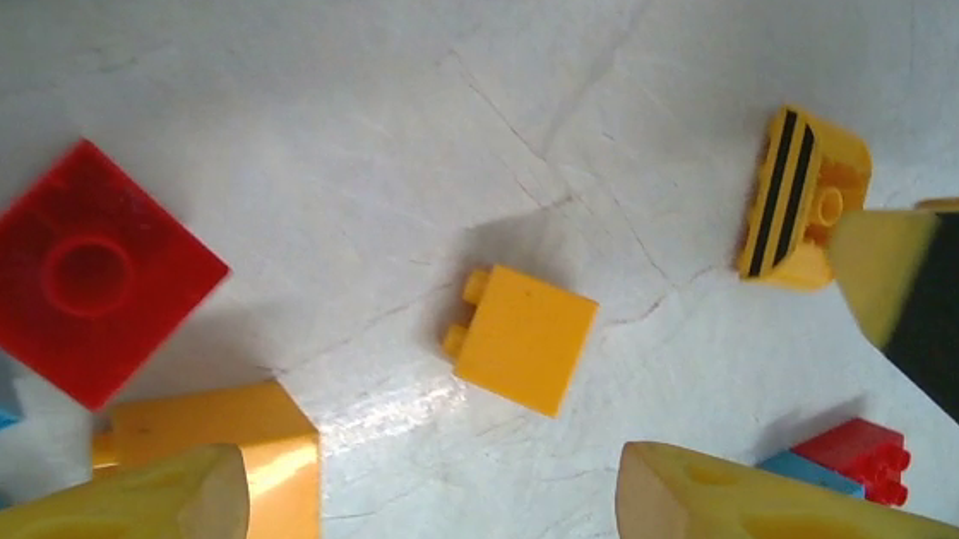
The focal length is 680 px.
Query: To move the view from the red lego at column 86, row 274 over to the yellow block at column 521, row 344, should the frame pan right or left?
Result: right
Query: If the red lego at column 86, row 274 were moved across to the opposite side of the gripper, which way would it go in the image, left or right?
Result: right
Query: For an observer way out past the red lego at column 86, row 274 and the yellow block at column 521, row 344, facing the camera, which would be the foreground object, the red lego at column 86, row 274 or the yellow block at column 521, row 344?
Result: the yellow block
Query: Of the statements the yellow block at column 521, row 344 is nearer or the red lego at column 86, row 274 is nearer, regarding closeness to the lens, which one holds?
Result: the red lego is nearer
